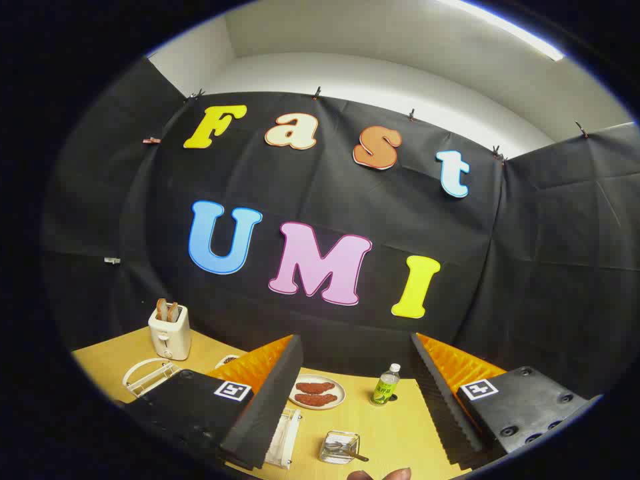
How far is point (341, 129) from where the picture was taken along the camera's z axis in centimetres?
91.8

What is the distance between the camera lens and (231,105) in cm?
93.6

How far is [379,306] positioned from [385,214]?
17.10 inches

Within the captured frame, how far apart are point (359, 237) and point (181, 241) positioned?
79.3cm

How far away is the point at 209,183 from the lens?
0.883 metres

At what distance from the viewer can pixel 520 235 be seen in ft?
2.232

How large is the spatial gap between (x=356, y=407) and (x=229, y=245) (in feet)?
2.694

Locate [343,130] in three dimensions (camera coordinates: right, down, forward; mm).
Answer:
(88, -599, 917)

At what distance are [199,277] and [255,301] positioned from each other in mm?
280

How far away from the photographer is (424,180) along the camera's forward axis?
88.0 cm

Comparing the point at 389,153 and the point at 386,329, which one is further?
the point at 389,153

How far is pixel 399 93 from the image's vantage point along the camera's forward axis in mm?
979

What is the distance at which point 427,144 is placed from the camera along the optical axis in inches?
35.53

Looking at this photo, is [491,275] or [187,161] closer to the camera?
[491,275]

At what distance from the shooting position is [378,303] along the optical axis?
32.22 inches

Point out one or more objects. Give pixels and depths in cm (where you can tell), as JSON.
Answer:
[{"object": "bottle", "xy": [386, 385], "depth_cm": 47.6}, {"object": "spoon", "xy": [341, 447]}, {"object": "dish rack", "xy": [151, 375]}]

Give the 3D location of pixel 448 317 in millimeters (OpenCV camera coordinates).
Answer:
(566, 406, 804)

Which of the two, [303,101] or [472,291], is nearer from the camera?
[472,291]
